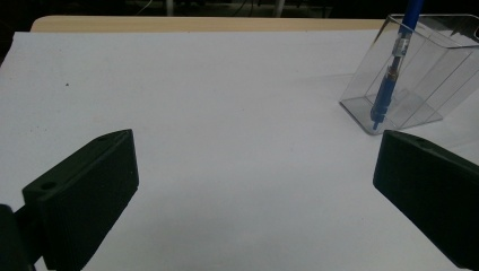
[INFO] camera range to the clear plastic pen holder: 20.3 cm
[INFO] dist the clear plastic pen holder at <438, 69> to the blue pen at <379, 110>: 5.9 cm
